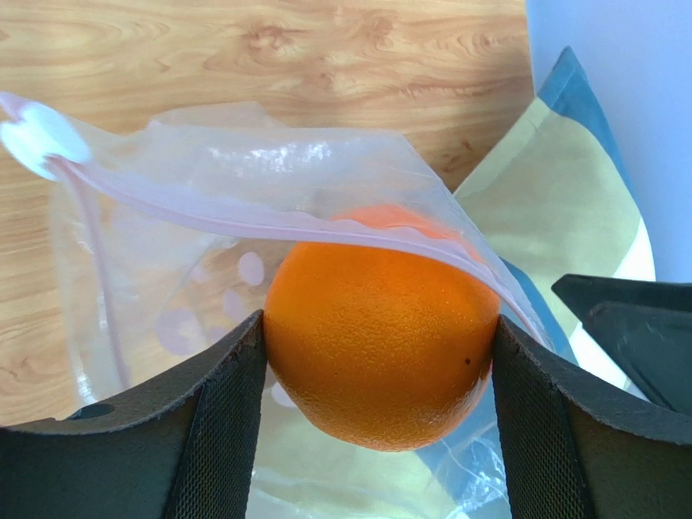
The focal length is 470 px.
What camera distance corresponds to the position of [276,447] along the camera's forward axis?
29.2cm

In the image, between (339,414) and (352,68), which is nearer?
(339,414)

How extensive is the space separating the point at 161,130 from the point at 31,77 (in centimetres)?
7.7

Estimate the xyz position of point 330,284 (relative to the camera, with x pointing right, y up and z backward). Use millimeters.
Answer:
(-4, -7, -123)

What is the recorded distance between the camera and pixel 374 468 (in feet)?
0.952

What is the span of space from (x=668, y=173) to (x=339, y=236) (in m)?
0.564

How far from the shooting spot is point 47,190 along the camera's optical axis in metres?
0.309

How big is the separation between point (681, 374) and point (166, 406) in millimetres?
157

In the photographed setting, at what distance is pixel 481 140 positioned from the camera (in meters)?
0.530

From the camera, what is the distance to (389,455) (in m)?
0.293

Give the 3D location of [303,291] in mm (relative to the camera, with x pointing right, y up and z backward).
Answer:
(-11, -9, -126)

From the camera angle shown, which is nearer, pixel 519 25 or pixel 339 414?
pixel 339 414

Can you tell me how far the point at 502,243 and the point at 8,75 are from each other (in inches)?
13.84

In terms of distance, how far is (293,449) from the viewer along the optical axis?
11.50 inches

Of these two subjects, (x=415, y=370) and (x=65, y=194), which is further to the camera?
(x=65, y=194)

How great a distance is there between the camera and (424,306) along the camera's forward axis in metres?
0.119

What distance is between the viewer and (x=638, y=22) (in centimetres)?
51.4
